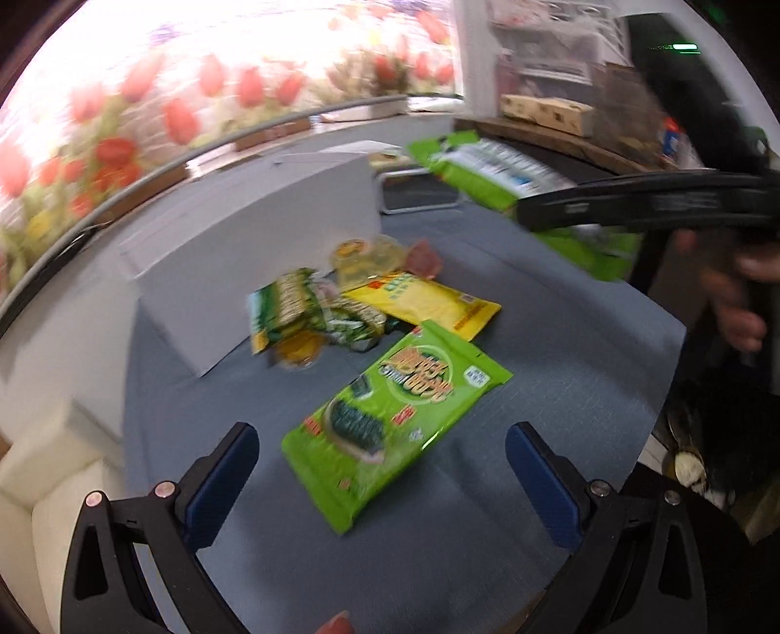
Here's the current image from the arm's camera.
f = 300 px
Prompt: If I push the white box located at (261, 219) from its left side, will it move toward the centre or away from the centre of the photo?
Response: Toward the centre.

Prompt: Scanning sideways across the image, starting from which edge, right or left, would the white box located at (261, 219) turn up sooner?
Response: Left.

